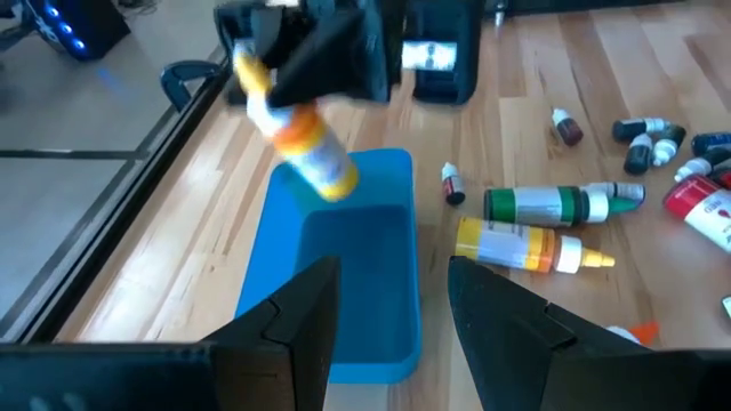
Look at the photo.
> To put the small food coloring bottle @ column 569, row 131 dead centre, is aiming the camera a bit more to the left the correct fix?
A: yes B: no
B: no
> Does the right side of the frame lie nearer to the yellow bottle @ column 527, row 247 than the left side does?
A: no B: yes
B: yes
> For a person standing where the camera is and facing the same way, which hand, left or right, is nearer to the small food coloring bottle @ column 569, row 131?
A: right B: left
A: right
